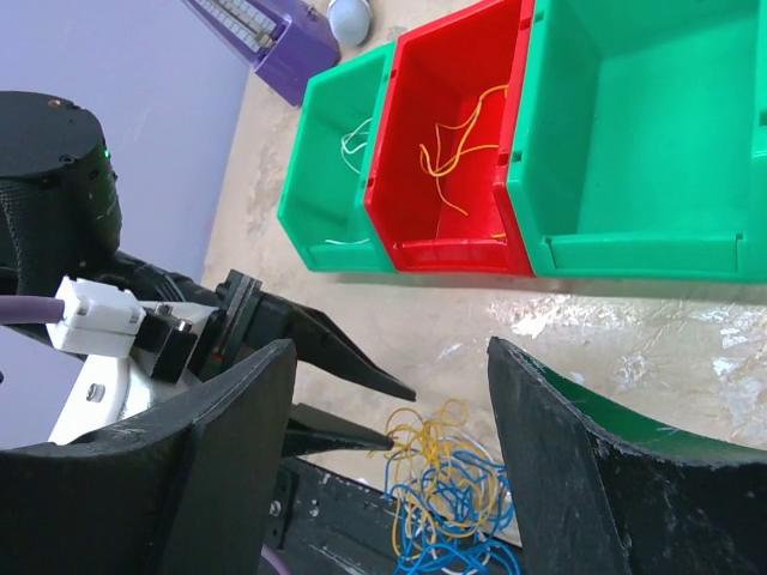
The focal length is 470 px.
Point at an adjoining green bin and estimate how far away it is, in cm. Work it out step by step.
Position in the image: (324, 216)
Opposite edges: (335, 271), (337, 67)
Span in pixels = √((337 - 335)² + (271 - 67)²) = 204 px
Actual span ≈ 18.0 cm
Depth = focal length × actual span / span in pixels = 470 × 18.0 / 204 = 41.5 cm
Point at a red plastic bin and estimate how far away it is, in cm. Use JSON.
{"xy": [467, 53], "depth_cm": 35.0}
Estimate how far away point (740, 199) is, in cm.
25.0
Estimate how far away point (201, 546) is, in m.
0.079
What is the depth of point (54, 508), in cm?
4.9
